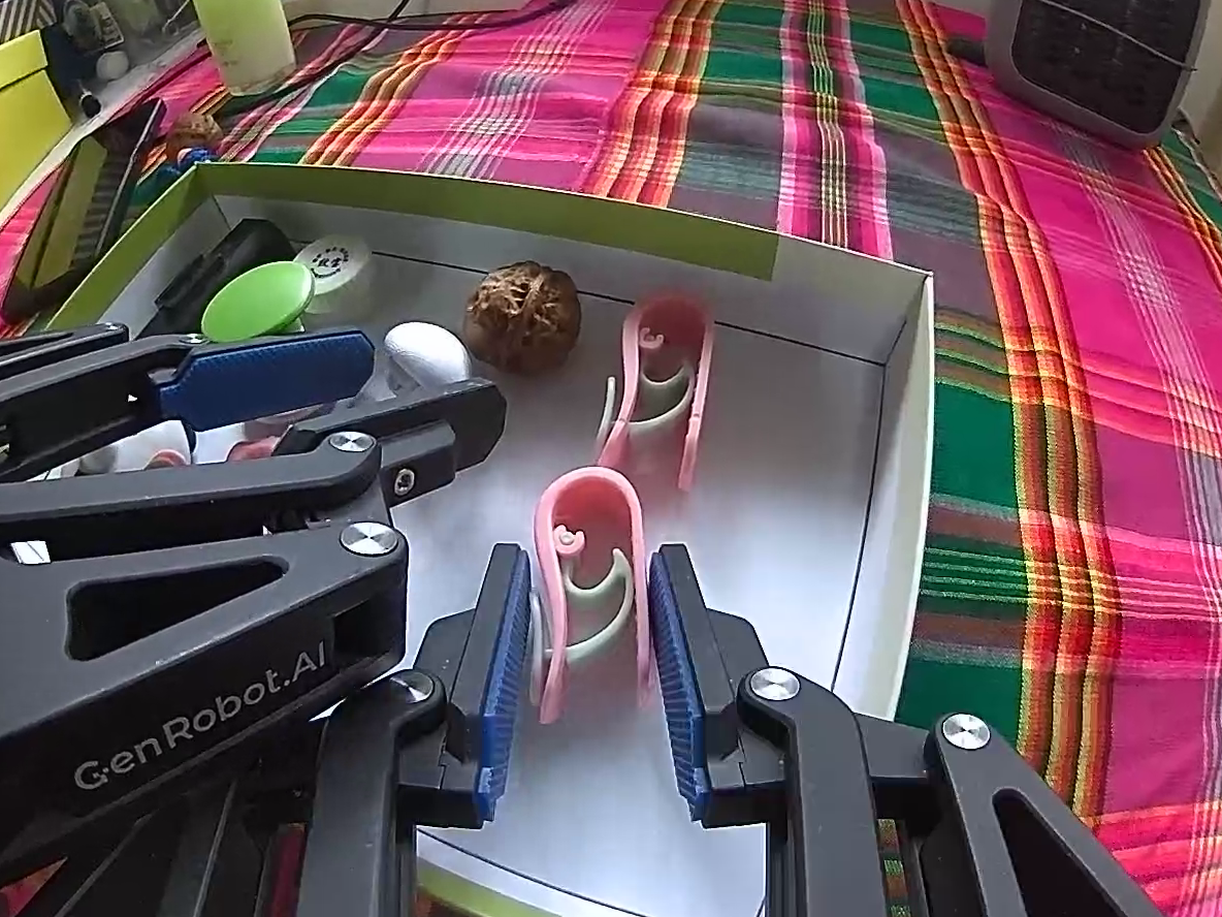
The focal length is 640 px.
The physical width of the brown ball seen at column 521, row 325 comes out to 3 centimeters.
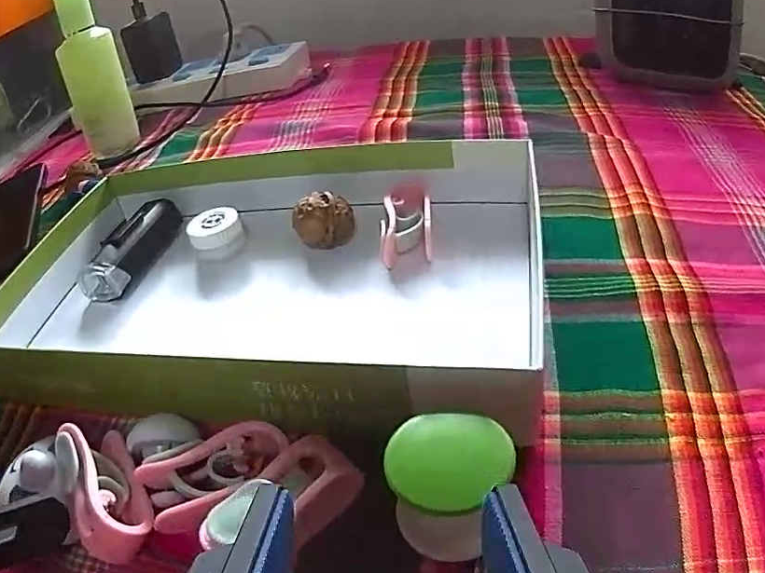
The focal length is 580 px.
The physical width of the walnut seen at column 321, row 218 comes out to 3 centimeters.
